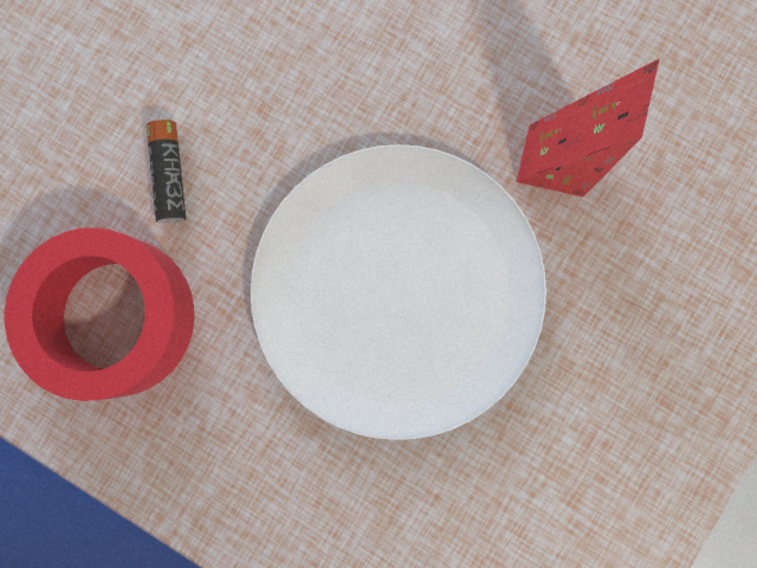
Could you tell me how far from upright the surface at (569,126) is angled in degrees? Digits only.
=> 16
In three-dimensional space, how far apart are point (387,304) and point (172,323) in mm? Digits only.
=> 145
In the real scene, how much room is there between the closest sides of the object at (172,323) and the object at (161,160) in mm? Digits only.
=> 16
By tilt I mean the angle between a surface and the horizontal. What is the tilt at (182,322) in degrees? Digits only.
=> 90
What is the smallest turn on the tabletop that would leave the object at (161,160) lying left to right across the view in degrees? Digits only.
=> 83
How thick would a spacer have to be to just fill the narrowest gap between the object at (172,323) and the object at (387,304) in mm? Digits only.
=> 44
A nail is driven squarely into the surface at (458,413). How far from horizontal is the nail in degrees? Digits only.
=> 60
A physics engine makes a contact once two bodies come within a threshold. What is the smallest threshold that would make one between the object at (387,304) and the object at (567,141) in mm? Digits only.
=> 15
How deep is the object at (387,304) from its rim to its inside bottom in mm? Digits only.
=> 12
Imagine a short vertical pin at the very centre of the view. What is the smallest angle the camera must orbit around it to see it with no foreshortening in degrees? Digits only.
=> 84
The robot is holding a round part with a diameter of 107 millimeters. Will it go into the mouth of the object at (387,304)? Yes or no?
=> Yes.
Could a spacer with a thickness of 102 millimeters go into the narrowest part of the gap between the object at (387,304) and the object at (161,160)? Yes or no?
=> No.
